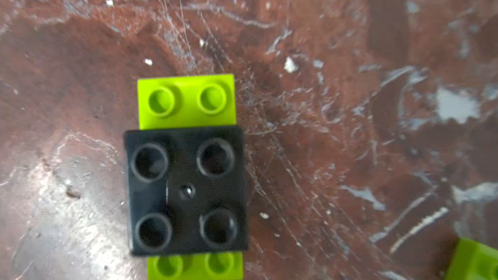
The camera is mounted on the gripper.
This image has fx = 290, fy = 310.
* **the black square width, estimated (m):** 0.030
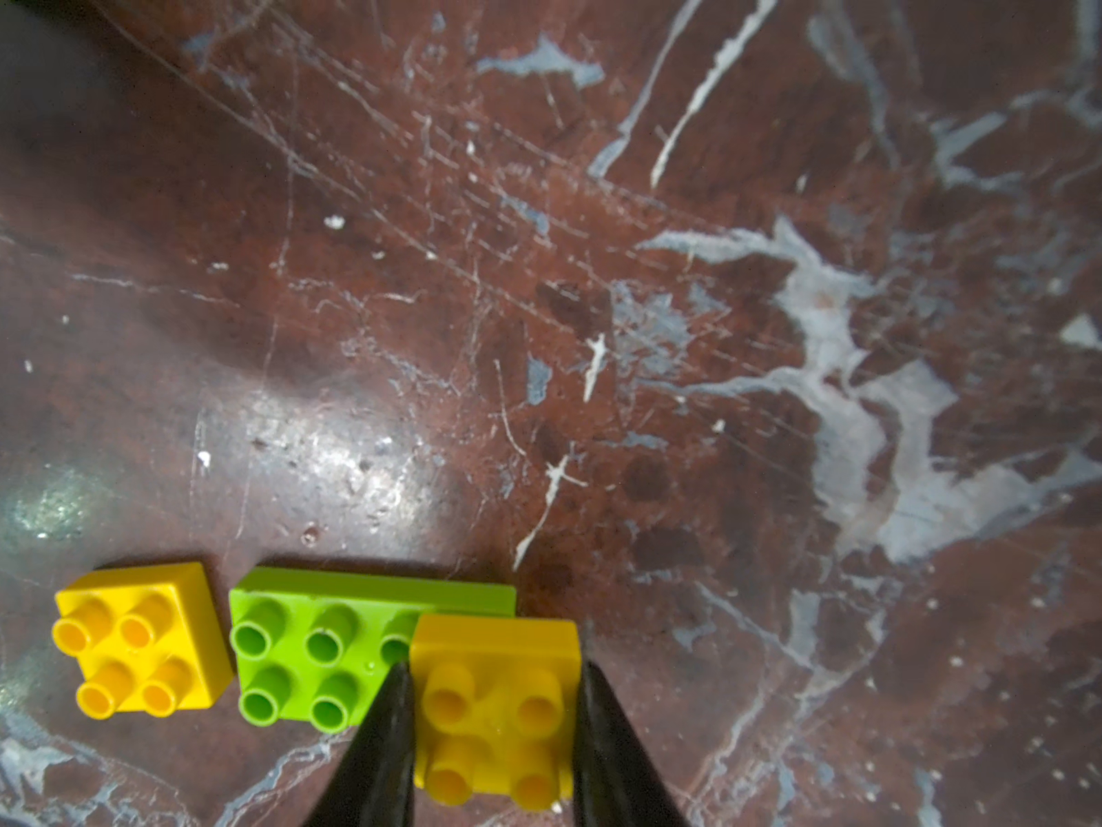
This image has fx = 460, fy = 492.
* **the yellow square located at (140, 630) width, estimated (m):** 0.035
